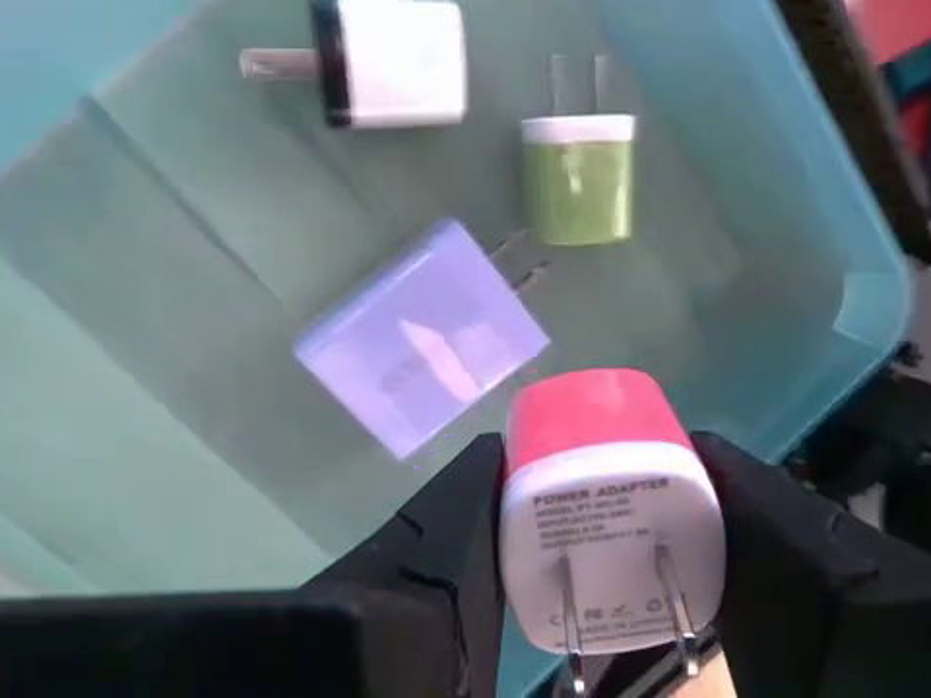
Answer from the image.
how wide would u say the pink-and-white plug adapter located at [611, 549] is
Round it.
~3 cm.
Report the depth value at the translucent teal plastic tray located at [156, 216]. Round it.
~17 cm.
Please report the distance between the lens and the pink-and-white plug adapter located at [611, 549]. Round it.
~8 cm.
